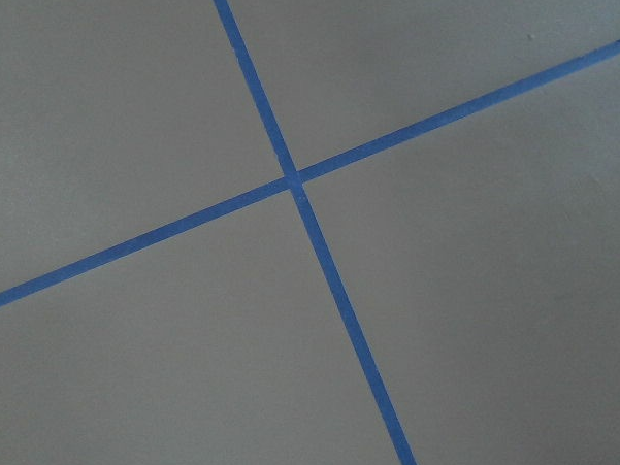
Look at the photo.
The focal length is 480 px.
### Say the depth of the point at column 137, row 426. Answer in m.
0.354 m

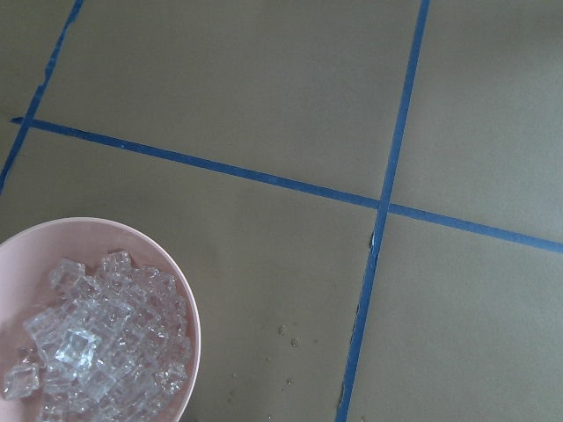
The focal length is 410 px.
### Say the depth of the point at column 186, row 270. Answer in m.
0.414 m

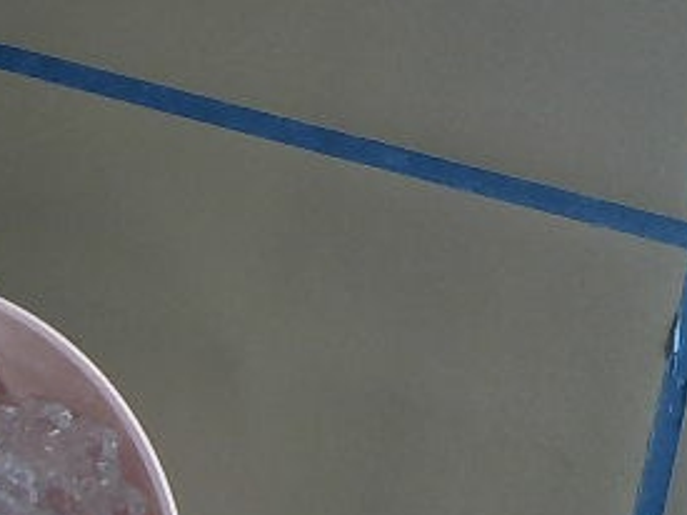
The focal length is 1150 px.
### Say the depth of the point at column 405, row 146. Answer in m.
0.438 m

